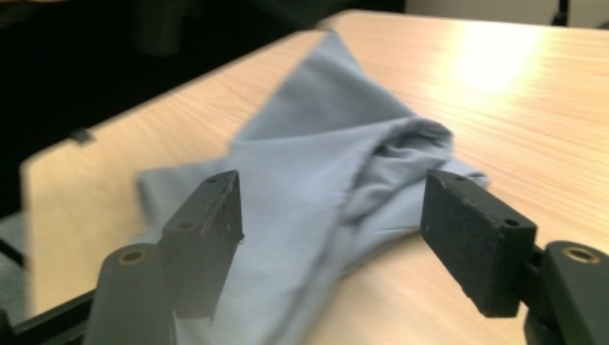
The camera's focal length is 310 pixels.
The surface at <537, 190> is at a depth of 8.1 in.
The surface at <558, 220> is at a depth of 7.3 in.
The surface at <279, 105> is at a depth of 10.2 in.
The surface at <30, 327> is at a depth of 2.4 in.
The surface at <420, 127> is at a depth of 9.2 in.
